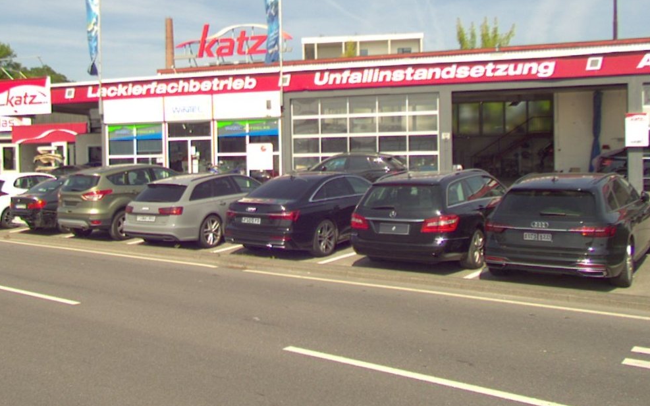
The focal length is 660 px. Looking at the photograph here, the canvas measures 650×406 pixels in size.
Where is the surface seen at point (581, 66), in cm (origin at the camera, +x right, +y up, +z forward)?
(807, 430, 2248)

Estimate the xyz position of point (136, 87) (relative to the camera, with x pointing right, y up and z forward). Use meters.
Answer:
(-7.54, 4.47, 25.37)

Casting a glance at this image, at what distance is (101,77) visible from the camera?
25.6 metres

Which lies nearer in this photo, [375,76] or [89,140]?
[375,76]

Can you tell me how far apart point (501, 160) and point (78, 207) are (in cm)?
2919

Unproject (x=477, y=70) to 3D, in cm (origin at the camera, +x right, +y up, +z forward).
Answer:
(501, 436, 2307)

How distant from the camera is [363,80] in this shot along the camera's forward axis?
77.8ft

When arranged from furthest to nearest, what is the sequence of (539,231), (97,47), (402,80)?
(97,47), (402,80), (539,231)

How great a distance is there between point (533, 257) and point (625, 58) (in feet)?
51.4

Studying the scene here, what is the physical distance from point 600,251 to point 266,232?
523 cm

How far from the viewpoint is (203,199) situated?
43.3 feet

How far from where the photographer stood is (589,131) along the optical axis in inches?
1116

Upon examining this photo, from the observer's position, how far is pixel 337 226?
35.3 ft

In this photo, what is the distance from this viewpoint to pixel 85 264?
417 inches

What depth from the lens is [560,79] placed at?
894 inches

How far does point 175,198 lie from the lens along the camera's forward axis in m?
13.0

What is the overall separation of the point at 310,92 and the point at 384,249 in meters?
14.6

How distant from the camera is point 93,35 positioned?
85.0 ft

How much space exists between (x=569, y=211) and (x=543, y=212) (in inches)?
11.7

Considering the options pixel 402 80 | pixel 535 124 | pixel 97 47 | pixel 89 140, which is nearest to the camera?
pixel 402 80

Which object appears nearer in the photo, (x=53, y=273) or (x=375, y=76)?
(x=53, y=273)

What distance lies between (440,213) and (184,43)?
940 inches

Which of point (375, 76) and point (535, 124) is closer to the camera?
point (375, 76)
